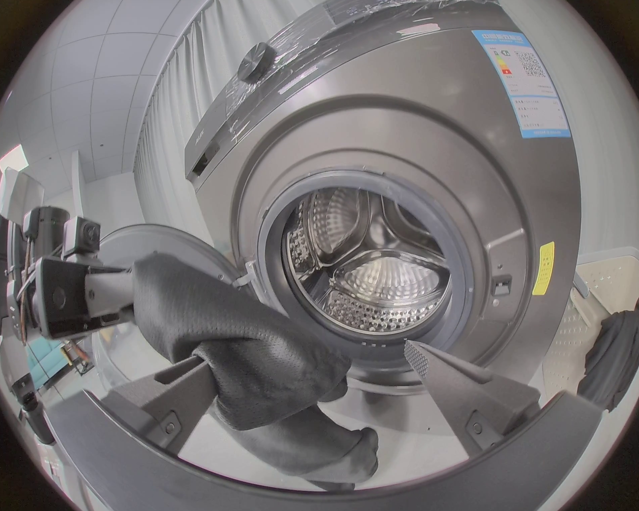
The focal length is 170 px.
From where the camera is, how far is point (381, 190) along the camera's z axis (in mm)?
160

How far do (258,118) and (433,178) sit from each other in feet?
0.721

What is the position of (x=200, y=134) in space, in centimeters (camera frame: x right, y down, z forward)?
(-22.9, -23.4, 25.2)

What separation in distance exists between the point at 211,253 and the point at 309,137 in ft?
0.843

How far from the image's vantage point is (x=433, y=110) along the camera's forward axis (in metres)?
0.104

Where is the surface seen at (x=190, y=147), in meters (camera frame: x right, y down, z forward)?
(-0.281, -0.236, 0.287)

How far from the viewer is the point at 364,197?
0.447 meters

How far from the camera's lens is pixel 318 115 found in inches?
6.17

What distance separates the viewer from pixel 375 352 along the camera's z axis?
290 millimetres

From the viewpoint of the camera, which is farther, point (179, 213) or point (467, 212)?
point (179, 213)

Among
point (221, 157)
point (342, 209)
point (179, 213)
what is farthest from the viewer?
point (179, 213)

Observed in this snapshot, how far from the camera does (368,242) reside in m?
0.496

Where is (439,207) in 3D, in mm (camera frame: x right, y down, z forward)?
(111, -45, 139)

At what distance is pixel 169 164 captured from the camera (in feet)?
4.435

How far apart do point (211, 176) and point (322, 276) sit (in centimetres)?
42.9

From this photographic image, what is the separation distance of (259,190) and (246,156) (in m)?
0.054

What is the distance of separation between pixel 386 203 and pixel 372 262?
186mm

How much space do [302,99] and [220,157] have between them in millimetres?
179

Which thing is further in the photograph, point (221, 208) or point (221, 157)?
point (221, 208)

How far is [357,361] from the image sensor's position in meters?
0.283

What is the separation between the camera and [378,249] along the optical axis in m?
0.491

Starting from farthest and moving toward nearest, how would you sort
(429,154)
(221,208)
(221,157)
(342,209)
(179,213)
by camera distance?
(179,213) → (342,209) → (221,208) → (221,157) → (429,154)

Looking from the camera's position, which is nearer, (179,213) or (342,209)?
(342,209)
